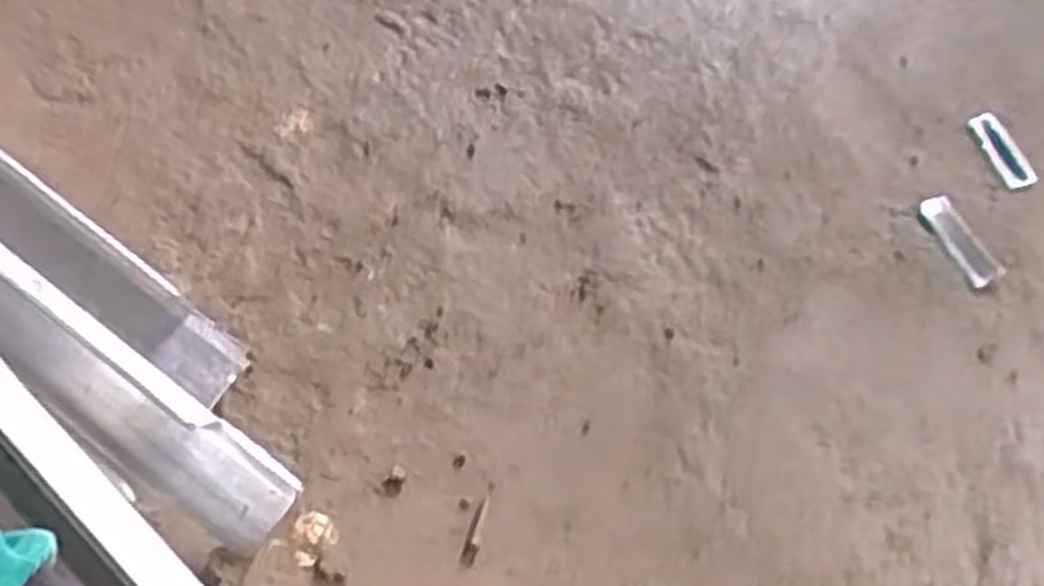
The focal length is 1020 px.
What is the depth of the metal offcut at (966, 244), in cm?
56.5
